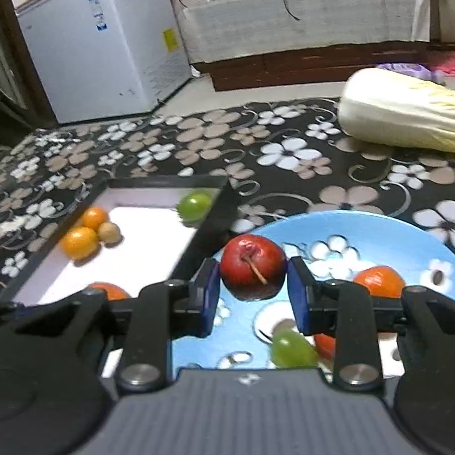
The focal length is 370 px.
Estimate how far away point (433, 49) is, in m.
1.79
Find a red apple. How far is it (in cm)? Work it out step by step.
Position in the image: (251, 265)
Opposite edges: (253, 235), (253, 300)
Apparent size = 300 - 235 = 65 px
True size ≈ 2.5 cm
Distance = focal length · true size / apparent size = 370 · 2.5 / 65 = 14.2 cm
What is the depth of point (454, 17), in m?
1.72
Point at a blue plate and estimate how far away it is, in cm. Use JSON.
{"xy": [338, 244], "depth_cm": 29.3}
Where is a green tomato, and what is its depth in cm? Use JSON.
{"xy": [290, 350], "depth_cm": 21.4}
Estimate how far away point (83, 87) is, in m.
2.03
